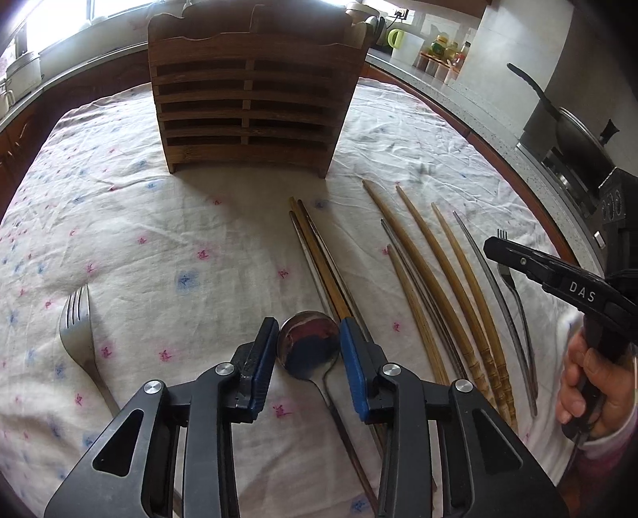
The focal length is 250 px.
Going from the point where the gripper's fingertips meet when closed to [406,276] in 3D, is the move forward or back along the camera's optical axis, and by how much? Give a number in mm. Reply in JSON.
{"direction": "forward", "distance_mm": 31}

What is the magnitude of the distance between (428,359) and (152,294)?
168 mm

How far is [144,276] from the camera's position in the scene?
124 millimetres

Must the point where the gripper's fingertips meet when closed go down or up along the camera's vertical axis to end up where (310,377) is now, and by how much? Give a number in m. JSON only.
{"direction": "down", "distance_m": 0.023}

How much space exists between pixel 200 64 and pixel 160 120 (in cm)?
5.3

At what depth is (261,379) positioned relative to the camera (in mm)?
78

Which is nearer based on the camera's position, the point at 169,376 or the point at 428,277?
the point at 169,376

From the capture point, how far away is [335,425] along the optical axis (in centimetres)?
10.2

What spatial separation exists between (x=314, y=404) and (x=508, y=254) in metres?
0.169

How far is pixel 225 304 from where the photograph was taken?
0.127m

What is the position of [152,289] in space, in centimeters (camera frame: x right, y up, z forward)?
(-8.9, -1.6, 12.2)

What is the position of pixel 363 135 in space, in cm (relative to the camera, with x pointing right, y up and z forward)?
(7.0, 15.6, 27.1)

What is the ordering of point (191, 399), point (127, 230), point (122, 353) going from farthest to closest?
point (127, 230) > point (122, 353) > point (191, 399)

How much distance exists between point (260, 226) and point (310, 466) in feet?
0.478

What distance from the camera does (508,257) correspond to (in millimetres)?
140

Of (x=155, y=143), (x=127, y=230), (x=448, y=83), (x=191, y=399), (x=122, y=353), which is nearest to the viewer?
(x=191, y=399)

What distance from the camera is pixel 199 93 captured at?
0.126 metres

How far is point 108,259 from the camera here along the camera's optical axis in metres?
0.123

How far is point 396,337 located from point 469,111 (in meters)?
0.593

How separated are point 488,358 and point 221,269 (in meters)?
0.194

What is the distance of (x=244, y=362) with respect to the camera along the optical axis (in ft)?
0.277

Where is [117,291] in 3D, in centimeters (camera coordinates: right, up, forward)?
(-11.3, -1.8, 11.4)

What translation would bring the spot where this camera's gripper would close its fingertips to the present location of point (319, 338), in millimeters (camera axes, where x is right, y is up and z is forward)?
(6, 0, -24)

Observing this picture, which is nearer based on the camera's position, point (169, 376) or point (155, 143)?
point (169, 376)

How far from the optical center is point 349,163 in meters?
0.224

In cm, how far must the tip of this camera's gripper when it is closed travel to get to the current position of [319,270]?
3.6

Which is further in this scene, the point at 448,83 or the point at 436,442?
the point at 448,83
